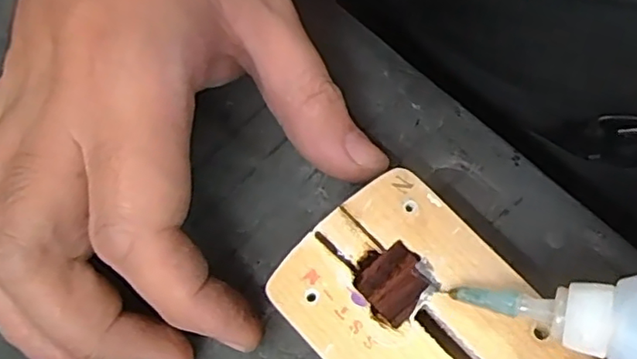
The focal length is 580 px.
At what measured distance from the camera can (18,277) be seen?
16.1cm

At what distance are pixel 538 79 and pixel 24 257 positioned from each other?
24.5cm

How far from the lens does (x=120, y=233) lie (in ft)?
0.52

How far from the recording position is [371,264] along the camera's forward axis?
0.17m

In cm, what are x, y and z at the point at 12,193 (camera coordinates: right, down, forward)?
(-8.0, 0.4, 16.6)

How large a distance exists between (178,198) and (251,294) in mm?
45

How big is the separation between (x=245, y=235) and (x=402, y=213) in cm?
6.0

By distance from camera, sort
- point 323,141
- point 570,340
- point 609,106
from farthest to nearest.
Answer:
point 609,106, point 323,141, point 570,340

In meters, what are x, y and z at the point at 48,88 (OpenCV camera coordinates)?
(-0.077, -0.026, 0.181)

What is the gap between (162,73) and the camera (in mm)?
169

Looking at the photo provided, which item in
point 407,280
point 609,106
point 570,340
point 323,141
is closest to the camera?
point 570,340

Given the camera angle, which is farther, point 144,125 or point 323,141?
point 323,141

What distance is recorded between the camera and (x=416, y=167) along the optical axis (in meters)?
0.20

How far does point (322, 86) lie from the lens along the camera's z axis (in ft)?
0.64

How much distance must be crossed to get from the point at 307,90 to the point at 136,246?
0.07 m

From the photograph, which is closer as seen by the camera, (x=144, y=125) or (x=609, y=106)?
(x=144, y=125)

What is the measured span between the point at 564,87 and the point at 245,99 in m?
0.17

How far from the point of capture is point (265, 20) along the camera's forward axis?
7.52 inches

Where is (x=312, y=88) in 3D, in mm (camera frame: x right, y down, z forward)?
(-1, -29, 192)

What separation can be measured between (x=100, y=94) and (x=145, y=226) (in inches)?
1.49

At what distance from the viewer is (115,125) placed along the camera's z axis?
0.16 m

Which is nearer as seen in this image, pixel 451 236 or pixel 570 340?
pixel 570 340

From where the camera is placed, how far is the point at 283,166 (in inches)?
8.28
